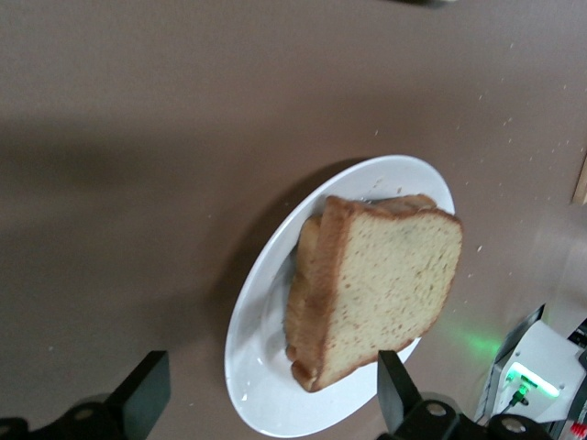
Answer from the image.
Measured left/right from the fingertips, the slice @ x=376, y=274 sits 2.3 in right.
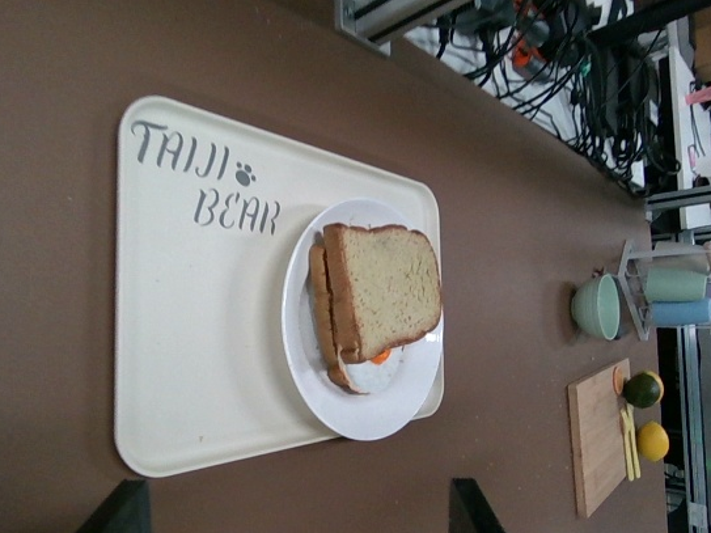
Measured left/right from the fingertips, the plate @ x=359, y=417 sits 1.4 in right.
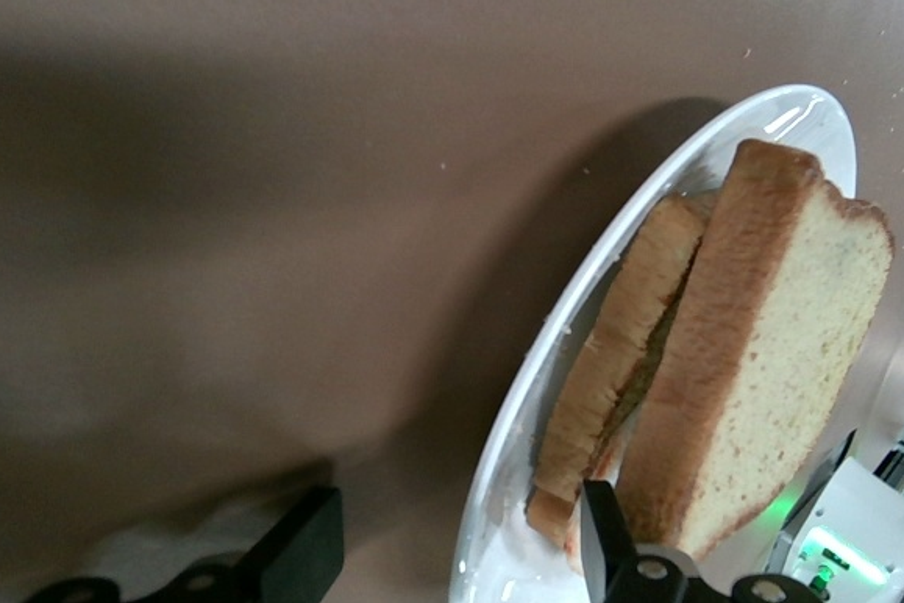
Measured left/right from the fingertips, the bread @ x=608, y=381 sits 1.6 in right.
